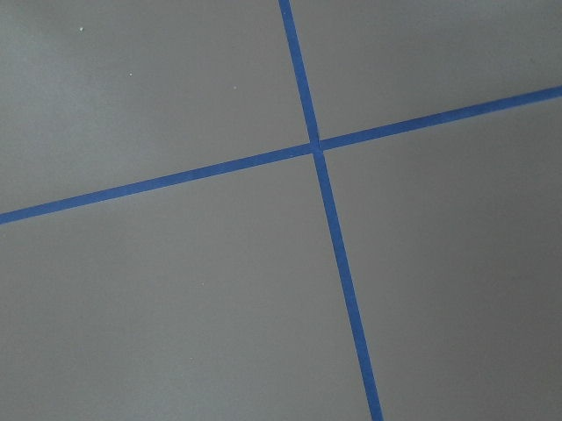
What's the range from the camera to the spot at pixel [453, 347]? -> 0.361 m
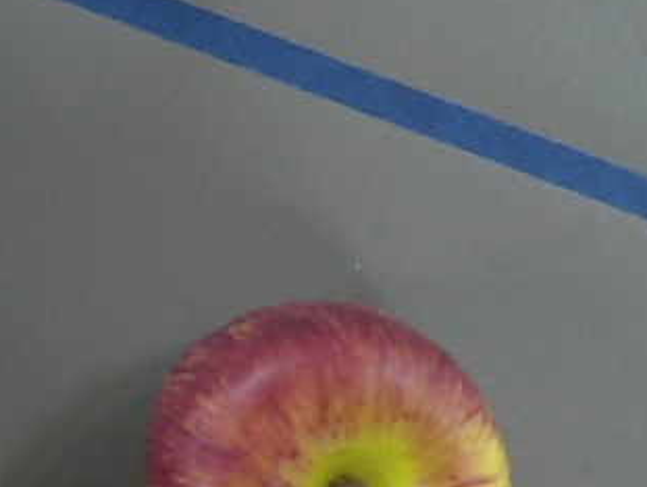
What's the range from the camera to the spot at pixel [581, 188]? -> 0.244 m
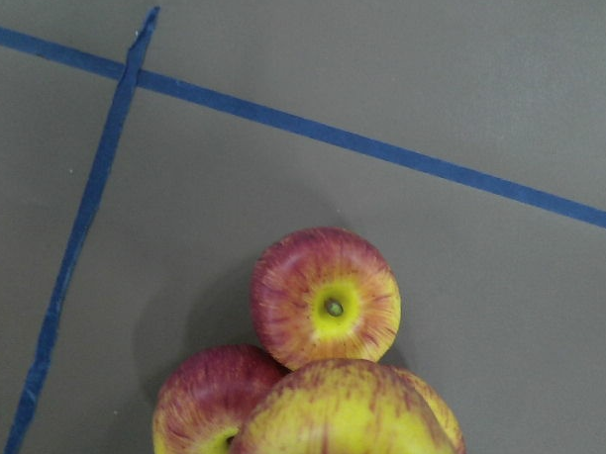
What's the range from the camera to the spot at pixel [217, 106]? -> 0.252 m
